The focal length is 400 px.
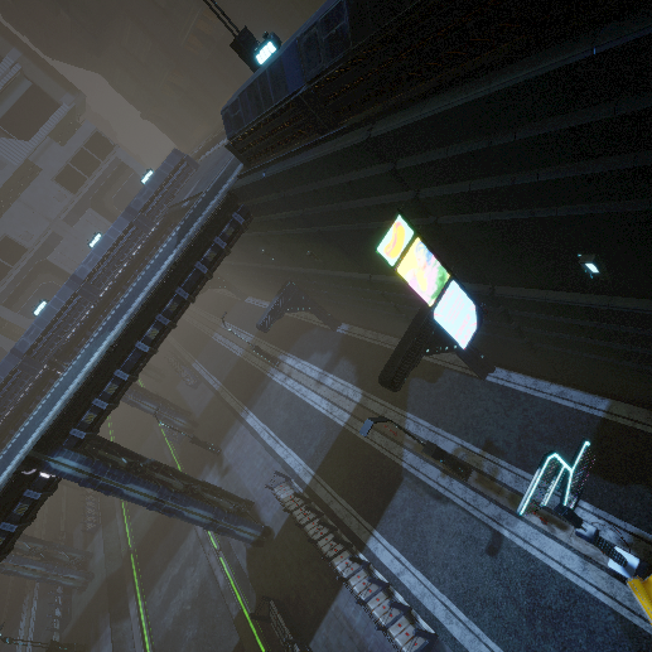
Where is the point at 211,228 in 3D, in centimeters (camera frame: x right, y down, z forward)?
(-478, -404, 1676)

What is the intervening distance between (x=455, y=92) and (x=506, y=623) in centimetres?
1445

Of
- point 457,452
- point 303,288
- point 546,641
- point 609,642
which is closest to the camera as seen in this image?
point 609,642

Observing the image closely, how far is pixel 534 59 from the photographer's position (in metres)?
5.78

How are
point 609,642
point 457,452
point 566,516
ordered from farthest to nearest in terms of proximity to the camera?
1. point 457,452
2. point 609,642
3. point 566,516

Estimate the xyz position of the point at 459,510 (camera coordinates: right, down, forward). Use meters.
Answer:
(4.99, 6.87, 15.13)

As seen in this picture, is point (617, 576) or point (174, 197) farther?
point (174, 197)

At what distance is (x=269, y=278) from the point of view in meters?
28.3

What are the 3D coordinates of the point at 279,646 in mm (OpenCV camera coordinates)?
(-2075, 14222, 18033)

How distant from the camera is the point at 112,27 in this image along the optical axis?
126 feet

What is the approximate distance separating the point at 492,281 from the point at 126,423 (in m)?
50.3

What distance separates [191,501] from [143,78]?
4947 centimetres

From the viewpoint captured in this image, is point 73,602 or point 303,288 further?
point 73,602

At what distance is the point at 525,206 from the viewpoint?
802 cm

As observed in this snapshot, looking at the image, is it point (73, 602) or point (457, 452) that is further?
point (73, 602)

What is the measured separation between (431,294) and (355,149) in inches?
176

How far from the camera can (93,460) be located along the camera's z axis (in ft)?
53.2

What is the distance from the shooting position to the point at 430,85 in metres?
7.50

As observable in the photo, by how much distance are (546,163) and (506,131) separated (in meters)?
0.87

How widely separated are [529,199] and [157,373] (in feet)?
148

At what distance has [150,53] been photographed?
41526mm

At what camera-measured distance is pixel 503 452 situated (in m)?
15.2

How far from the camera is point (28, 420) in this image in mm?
18090
